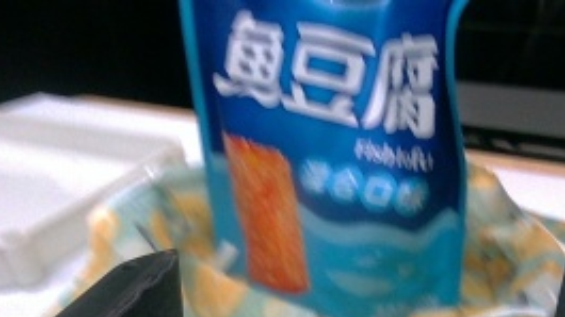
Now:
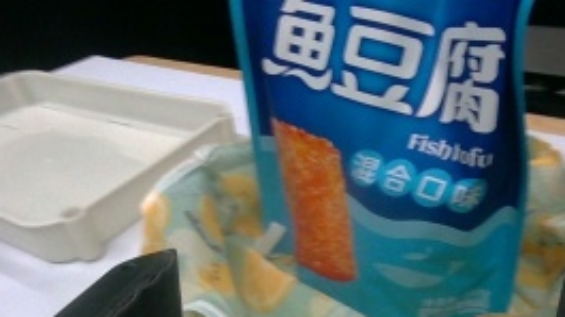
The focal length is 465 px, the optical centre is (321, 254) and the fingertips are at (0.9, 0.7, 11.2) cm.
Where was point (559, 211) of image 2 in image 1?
[498, 226]
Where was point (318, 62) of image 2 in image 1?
[269, 79]
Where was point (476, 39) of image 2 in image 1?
[412, 49]
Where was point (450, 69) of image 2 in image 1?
[391, 79]
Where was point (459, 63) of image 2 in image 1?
[398, 73]
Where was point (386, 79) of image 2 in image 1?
[333, 93]
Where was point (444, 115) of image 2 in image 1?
[388, 125]
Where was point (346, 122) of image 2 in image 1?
[296, 134]
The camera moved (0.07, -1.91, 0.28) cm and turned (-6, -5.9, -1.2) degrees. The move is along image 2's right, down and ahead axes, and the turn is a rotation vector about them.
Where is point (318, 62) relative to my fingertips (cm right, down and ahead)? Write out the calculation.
In image 1: (269, 79)
Lens distortion: small
Without the rotation = (269, 79) rotated by (6, 5.9, 1.2) degrees = (320, 22)
Shift in y = 22 - 62 = -40 px
Pixels from centre = 22 - 254 = -232 px
Depth = (focal length * move down - pixels from centre * move ahead) / shift = (465 * (-1.91) - (-232) * 0.28) / (-40) = (-888.15 - (-64.96)) / (-40) = -823.19 / (-40) = 20.6 cm
Right of the camera = (x - centre x) * depth / focal length = (318 - 321) * 20.6 / 465 = -0.1 cm
Down from the camera = (y - centre y) * depth / focal length = (62 - 254) * 20.6 / 465 = -8.5 cm
Offset = (right, down, depth) - fingertips = (-0.1, -8.5, 20.6) - (0.9, 0.7, 11.2) = (-1.0, -9.2, 9.4) cm
Between the fingers? no
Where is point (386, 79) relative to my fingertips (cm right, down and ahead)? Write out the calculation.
In image 1: (333, 93)
Lens distortion: small
Without the rotation = (333, 93) rotated by (6, 5.9, 1.2) degrees = (387, 35)
Shift in y = 35 - 79 = -44 px
Pixels from centre = 35 - 254 = -219 px
Depth = (focal length * move down - pixels from centre * move ahead) / shift = (465 * (-1.91) - (-219) * 0.28) / (-44) = (-888.15 - (-61.32)) / (-44) = -826.83 / (-44) = 18.8 cm
Right of the camera = (x - centre x) * depth / focal length = (386 - 321) * 18.8 / 465 = 2.6 cm
Down from the camera = (y - centre y) * depth / focal length = (79 - 254) * 18.8 / 465 = -7.1 cm
Offset = (right, down, depth) - fingertips = (2.6, -7.1, 18.8) - (0.9, 0.7, 11.2) = (1.7, -7.8, 7.6) cm
Between the fingers? no
